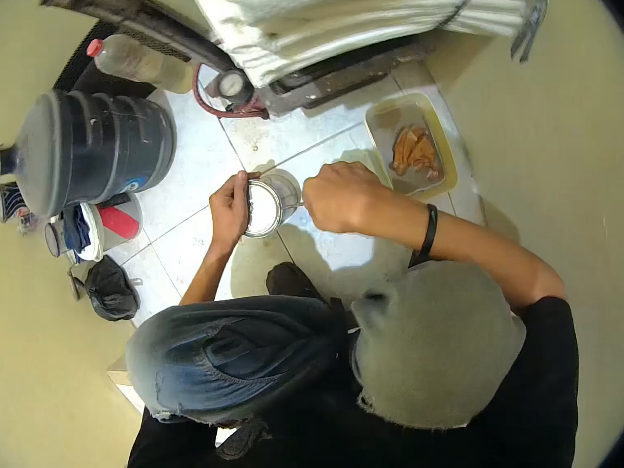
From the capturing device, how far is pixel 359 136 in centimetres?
49.8

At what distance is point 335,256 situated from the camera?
1.917 ft

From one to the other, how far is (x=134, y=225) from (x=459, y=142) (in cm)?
90.4

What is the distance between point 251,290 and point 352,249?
298 mm

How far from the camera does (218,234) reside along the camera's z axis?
42.1 centimetres

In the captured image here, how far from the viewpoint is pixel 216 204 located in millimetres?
416

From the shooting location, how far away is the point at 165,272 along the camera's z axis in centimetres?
69.1

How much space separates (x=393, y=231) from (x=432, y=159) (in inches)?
11.59

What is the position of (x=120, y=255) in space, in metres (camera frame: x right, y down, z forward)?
(-0.695, 0.080, 0.722)

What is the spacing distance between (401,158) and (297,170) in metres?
0.222

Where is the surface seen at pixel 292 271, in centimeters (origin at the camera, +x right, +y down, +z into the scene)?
(-4.5, 8.7, 58.3)

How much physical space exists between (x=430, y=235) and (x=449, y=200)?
1.165 feet

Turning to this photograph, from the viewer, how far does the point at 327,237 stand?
57.2 centimetres

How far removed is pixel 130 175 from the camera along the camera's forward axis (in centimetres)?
45.0

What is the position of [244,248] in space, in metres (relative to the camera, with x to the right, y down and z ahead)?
(-0.169, 0.035, 0.614)

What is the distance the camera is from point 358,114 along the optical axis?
0.481 meters

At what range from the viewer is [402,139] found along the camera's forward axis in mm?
443

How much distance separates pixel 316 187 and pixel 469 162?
0.403m
